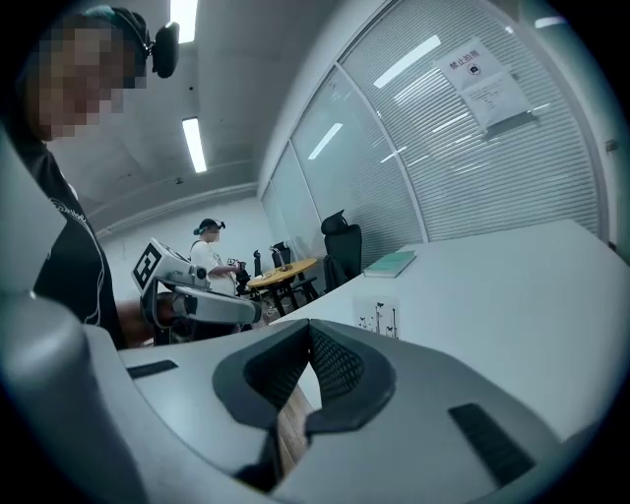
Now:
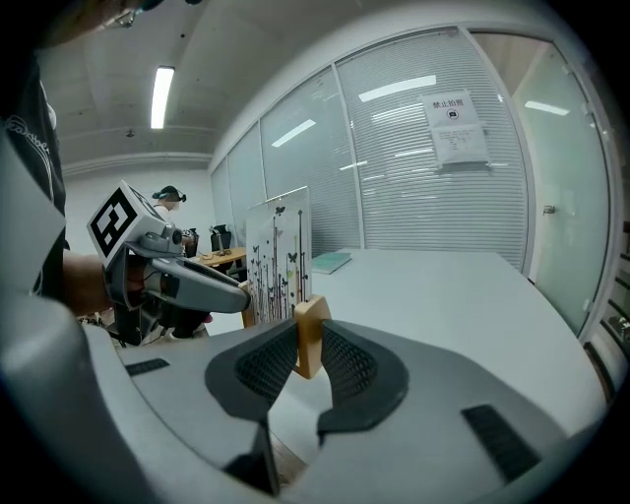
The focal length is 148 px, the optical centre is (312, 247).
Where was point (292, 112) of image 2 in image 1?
[317, 122]
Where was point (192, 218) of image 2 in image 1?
[254, 241]
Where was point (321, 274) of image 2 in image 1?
[386, 278]
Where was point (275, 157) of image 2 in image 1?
[315, 169]
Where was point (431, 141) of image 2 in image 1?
[465, 106]
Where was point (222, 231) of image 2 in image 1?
[282, 248]
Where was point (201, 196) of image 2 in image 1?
[257, 220]
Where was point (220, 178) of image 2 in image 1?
[269, 201]
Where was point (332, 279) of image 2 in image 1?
[397, 282]
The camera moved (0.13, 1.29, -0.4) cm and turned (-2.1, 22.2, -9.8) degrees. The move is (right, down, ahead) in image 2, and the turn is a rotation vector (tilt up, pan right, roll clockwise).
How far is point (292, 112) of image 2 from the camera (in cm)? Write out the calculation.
Same point in image 1: (317, 122)
Lens distortion: too large to triangulate
Depth ~ 122.4 cm
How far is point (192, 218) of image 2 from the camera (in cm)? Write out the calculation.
Same point in image 1: (254, 241)
Lens distortion: too large to triangulate
Depth ~ 283.2 cm
